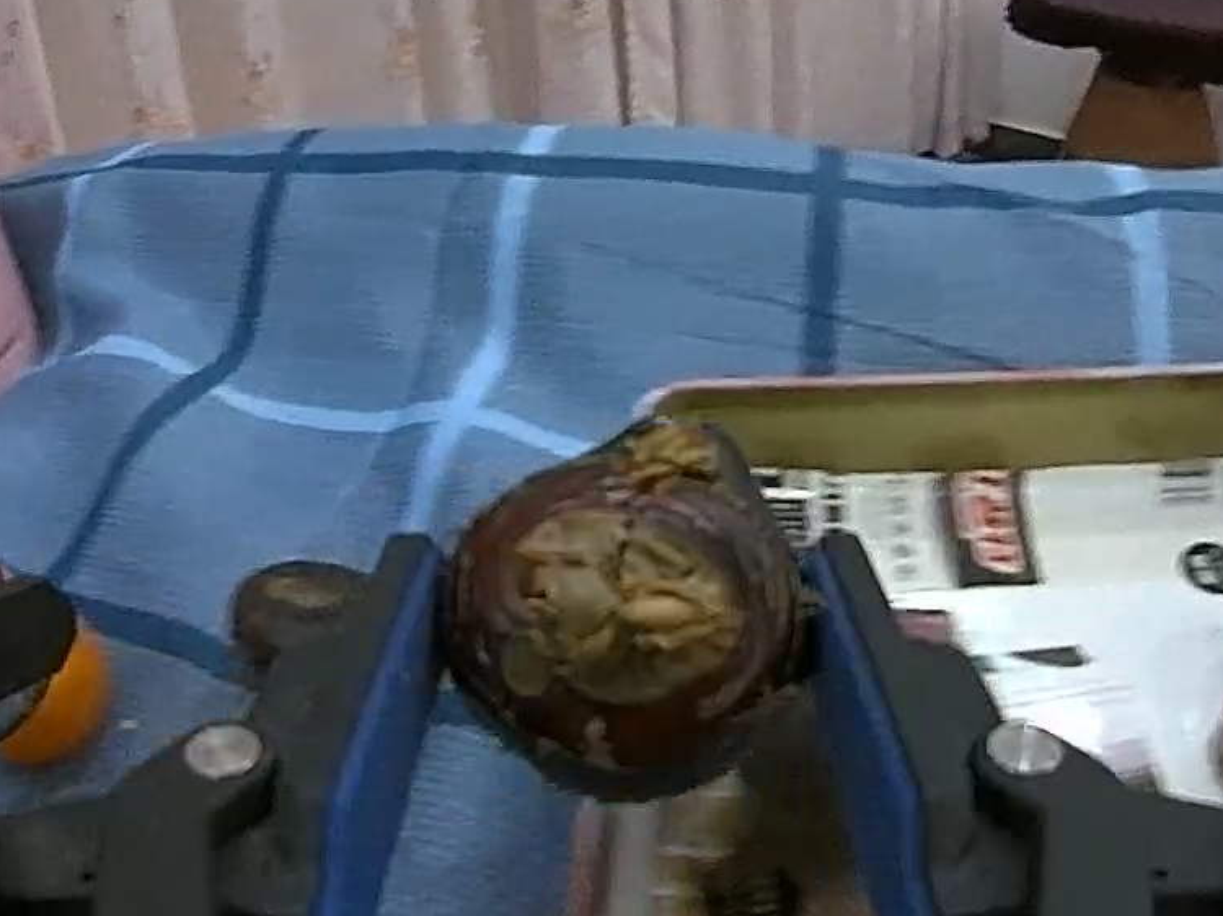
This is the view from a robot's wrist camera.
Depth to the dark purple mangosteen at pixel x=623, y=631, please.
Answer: Close to 9.8 cm.
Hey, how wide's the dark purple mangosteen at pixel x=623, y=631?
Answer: That'd be about 4.0 cm.
